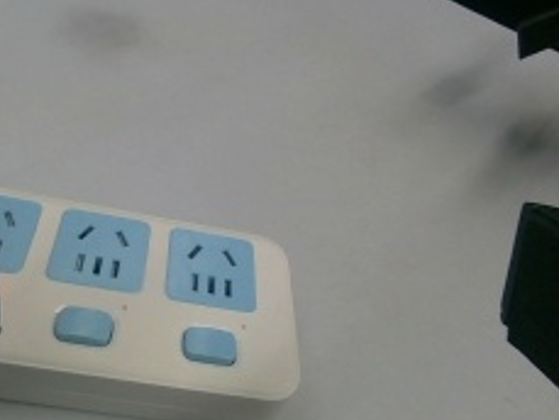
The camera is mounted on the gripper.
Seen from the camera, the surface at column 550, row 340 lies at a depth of eighty-four millimetres.
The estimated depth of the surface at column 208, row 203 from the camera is two hundred sixty-five millimetres.
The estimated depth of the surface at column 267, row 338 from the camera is one hundred eighty-nine millimetres.
